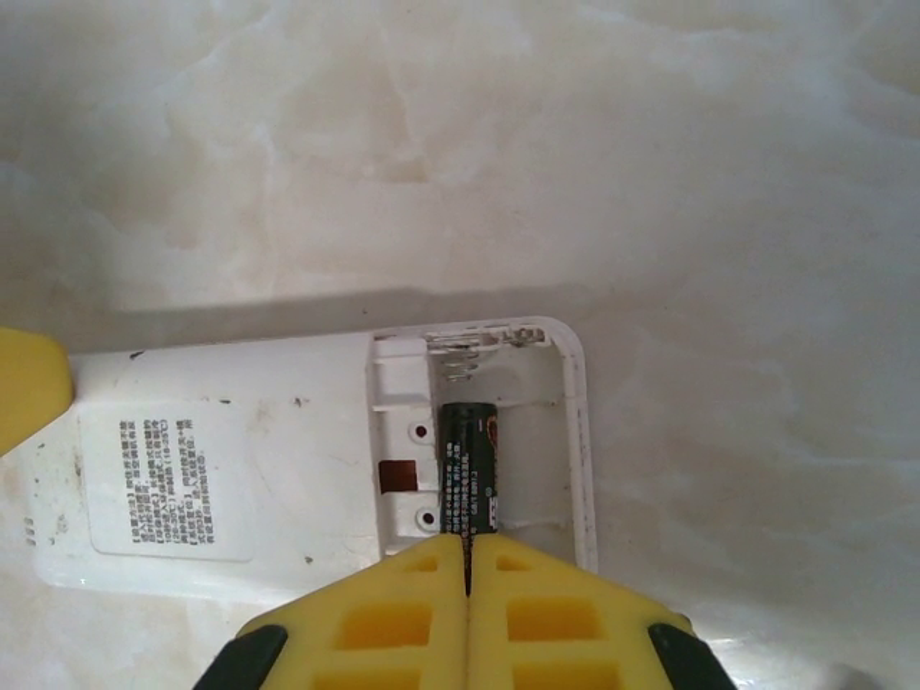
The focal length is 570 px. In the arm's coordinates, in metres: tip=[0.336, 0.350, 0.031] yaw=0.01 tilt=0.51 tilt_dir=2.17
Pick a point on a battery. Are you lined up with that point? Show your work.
Battery: pixel (469, 463)
Spot straight below the gripper: (497, 519)
Offset right in the picture ≈ -0.002 m
Offset up in the picture ≈ 0.015 m
Picture right, in the arm's axes = (cos(yaw), sin(yaw)) = (cos(0.01), sin(0.01)) = (1.000, 0.010)
Picture up, in the arm's axes = (-sin(yaw), cos(yaw)) = (-0.010, 1.000)
Move = offset right × picture right + offset up × picture up = -0.002 × (1.000, 0.010) + 0.015 × (-0.010, 1.000) = (-0.002, 0.015) m
New position = tip + move = (0.336, 0.350) + (-0.002, 0.015) = (0.334, 0.365) m
Distance to move = √((-0.002)² + 0.015²) = 0.015 m
Lined up (within 0.02 m)? 0.015 < 0.02, so yes
